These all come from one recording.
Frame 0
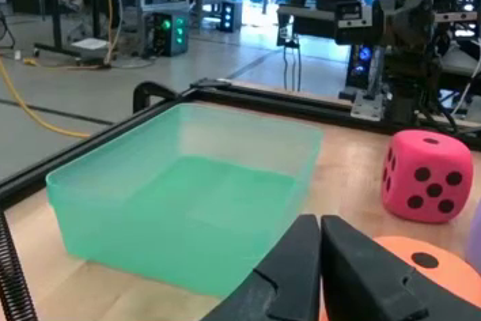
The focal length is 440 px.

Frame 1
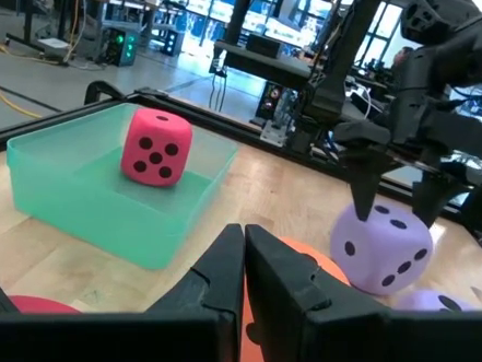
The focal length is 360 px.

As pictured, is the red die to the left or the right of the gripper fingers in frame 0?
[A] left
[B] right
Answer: B
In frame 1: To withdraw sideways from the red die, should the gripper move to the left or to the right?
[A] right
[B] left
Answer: A
